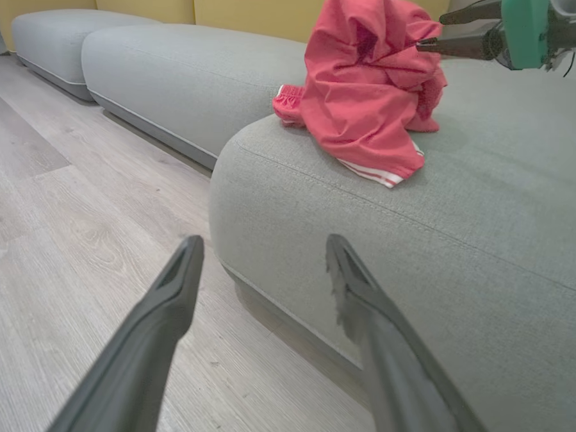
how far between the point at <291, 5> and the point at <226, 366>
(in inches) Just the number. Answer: 50.5
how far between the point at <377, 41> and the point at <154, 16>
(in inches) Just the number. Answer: 76.8
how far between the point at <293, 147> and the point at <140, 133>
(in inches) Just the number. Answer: 42.5
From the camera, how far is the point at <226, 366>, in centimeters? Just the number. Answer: 53.4
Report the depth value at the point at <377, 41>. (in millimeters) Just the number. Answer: 353
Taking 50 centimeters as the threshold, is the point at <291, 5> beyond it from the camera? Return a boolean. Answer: True
